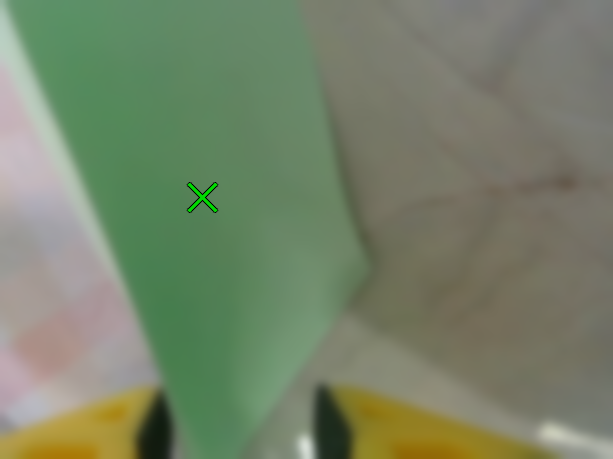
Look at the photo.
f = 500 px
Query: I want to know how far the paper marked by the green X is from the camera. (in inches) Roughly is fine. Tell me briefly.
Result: Around 3 in.
